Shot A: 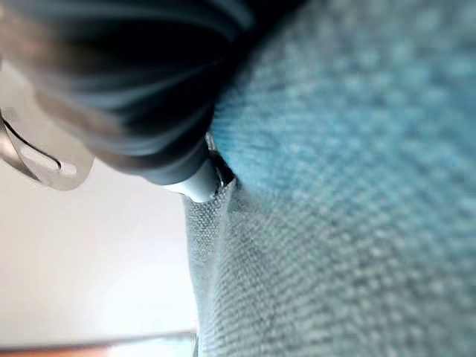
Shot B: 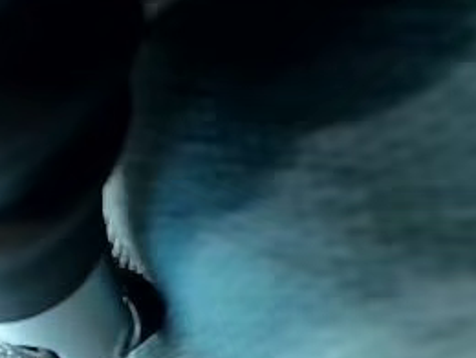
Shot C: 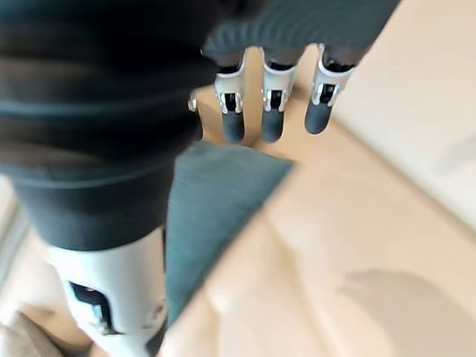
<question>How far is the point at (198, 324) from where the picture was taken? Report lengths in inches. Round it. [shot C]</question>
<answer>19 inches</answer>
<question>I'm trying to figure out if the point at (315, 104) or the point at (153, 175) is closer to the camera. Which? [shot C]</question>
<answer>the point at (153, 175)</answer>
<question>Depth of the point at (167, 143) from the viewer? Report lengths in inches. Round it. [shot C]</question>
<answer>2 inches</answer>
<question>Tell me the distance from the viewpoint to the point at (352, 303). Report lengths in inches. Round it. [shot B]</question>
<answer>3 inches</answer>
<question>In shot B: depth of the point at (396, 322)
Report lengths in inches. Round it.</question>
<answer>3 inches</answer>
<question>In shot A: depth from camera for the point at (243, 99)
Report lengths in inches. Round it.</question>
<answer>3 inches</answer>
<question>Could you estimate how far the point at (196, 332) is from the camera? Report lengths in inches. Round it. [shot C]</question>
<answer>19 inches</answer>
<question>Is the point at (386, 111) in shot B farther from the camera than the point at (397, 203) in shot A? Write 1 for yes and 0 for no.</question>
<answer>1</answer>
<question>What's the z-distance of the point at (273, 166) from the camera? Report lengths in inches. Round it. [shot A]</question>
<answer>3 inches</answer>
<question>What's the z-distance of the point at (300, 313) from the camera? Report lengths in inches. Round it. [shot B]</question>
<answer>3 inches</answer>
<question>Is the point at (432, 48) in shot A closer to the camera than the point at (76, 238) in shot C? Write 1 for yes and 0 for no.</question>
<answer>1</answer>
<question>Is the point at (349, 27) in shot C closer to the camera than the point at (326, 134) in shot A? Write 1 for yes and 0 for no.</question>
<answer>0</answer>
